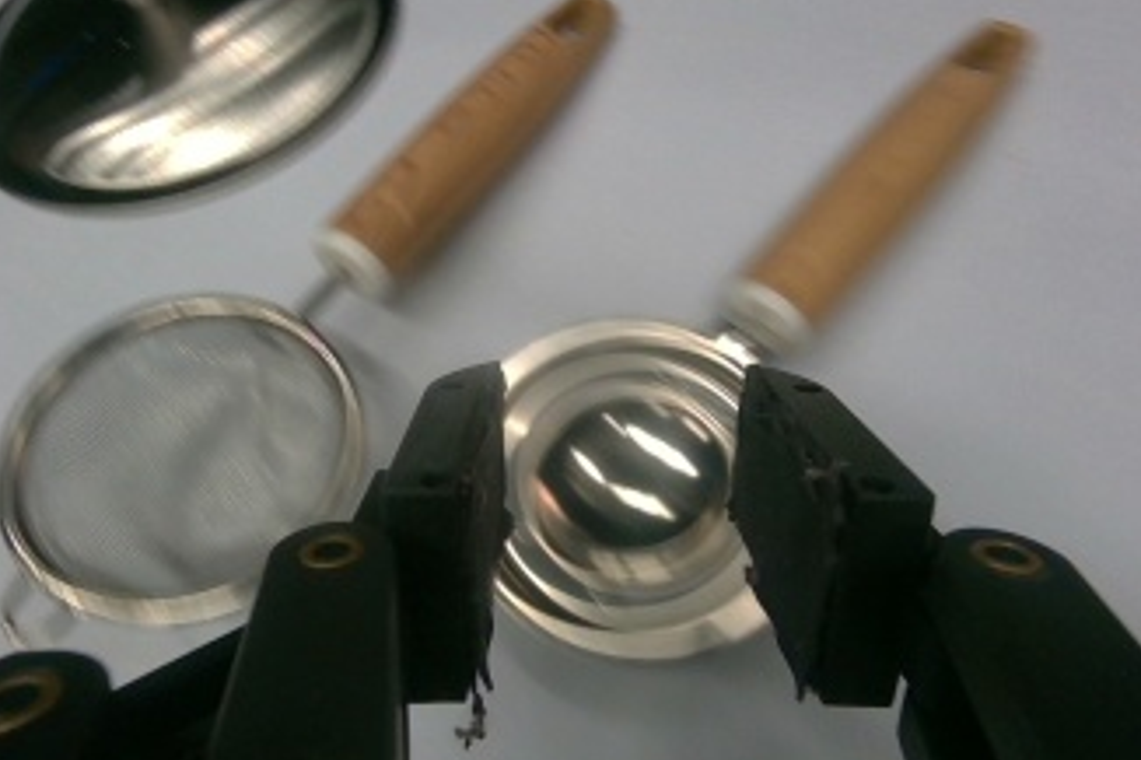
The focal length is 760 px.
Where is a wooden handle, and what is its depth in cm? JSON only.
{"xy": [414, 201], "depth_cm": 17.7}
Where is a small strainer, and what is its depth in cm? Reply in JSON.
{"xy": [183, 450], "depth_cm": 18.1}
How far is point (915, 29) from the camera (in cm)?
22.3
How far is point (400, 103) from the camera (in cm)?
22.8
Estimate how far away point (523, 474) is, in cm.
15.9
